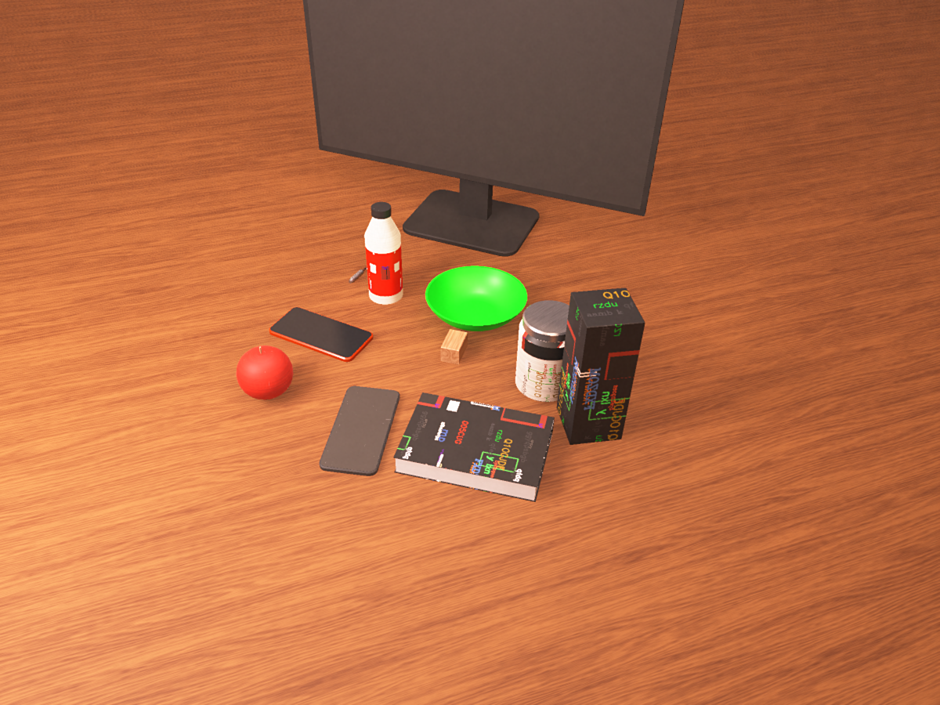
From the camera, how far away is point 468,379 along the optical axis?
112.9cm

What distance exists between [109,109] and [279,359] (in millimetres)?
1113

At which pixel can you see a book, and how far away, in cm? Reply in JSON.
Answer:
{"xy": [475, 446], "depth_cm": 99.0}

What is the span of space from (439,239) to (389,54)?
1.042 feet

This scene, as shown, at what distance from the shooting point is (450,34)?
1254mm

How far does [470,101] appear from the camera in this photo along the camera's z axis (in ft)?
4.300

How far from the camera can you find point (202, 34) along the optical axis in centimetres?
222.8

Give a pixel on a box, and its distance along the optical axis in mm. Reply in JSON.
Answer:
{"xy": [598, 364], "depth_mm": 949}

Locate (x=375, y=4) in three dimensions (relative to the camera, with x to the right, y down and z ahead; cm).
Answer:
(-15.2, -55.9, 127.1)

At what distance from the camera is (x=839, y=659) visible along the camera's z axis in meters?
0.810

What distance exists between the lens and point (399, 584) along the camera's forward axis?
86.7 centimetres

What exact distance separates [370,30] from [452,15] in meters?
0.152

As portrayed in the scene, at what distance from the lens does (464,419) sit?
1027 millimetres

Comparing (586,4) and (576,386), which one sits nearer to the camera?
(576,386)

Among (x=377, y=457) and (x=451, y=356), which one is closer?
(x=377, y=457)

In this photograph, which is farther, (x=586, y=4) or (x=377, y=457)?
(x=586, y=4)

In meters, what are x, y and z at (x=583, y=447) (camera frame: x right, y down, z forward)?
(0.148, 0.124, 1.031)

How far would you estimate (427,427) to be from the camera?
1015mm

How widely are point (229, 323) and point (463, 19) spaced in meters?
0.596
